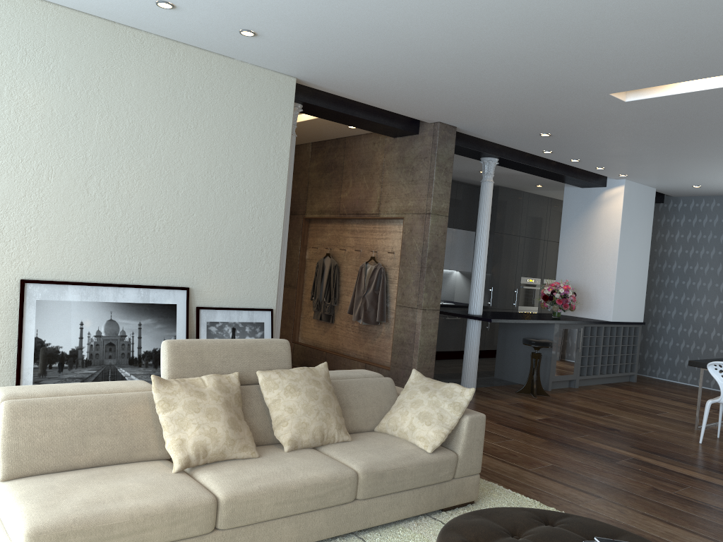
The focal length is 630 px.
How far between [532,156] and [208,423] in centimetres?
618

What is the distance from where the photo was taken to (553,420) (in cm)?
649

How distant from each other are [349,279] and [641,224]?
15.5ft

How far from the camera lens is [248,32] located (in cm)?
438

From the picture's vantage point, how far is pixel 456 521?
2.74 meters

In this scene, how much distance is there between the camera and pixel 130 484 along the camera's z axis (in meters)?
2.74

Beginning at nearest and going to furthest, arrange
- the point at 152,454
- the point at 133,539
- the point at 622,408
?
the point at 133,539 < the point at 152,454 < the point at 622,408

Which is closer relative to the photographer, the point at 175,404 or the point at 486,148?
the point at 175,404

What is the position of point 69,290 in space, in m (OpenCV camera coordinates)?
(-2.03, 0.13, 4.35)

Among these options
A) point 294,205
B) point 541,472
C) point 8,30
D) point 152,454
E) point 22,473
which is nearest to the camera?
point 22,473

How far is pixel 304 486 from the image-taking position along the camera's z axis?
3.03 meters

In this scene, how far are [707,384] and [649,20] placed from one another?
306 inches

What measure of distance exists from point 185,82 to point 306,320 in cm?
420

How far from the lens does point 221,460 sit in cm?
313

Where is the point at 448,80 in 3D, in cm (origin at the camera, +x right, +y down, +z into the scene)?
(71, -155, 511)

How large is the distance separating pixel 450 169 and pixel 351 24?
2.85 m

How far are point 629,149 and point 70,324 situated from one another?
596cm

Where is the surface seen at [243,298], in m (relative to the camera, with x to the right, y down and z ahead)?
(-0.98, 0.23, 5.24)

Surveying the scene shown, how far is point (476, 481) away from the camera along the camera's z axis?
3859 mm

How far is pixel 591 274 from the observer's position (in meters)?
9.32

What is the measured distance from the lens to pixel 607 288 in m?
9.11

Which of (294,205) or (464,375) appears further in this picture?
(294,205)

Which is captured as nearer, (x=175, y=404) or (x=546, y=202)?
(x=175, y=404)
